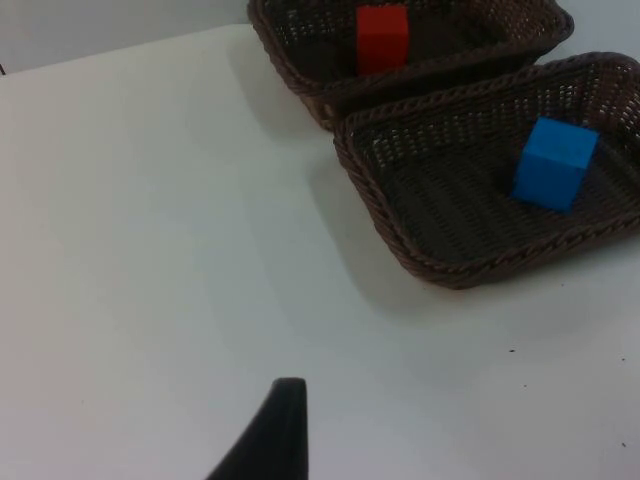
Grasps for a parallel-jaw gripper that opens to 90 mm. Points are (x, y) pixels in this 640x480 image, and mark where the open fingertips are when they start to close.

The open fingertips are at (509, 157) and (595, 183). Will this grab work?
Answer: Yes

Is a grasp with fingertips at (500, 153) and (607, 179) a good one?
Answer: Yes

